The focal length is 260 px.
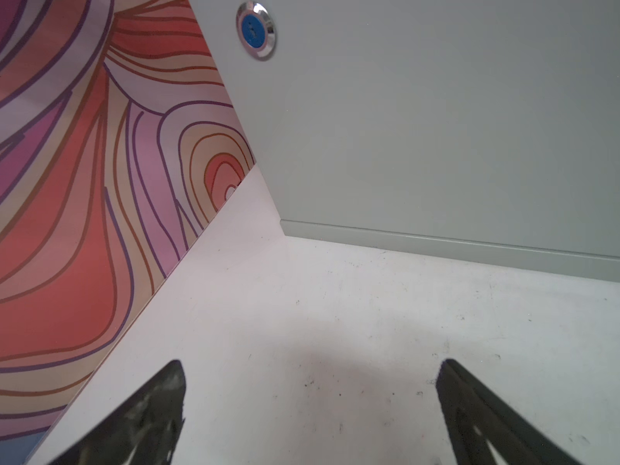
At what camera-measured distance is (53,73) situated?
9.68 inches

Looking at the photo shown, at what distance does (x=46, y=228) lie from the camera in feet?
0.823

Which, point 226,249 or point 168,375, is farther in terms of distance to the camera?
point 226,249

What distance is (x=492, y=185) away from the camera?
0.539 ft

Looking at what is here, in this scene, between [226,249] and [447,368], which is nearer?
[447,368]

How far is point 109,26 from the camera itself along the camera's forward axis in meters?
0.282

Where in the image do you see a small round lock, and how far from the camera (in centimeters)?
(257, 30), 15.1 centimeters

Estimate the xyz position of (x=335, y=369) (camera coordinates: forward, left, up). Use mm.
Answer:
(185, -18, -90)

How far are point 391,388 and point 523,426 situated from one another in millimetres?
115

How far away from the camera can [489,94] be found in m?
0.132

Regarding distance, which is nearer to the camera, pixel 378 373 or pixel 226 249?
pixel 378 373

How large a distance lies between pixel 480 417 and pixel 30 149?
362mm

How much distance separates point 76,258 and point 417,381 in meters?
0.335

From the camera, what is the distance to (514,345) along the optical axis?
167mm

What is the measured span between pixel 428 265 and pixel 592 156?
11.7 centimetres

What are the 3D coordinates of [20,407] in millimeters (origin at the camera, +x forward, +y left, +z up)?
(241, 262, -147)

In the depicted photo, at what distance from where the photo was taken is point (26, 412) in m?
0.246

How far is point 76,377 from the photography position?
0.278 m
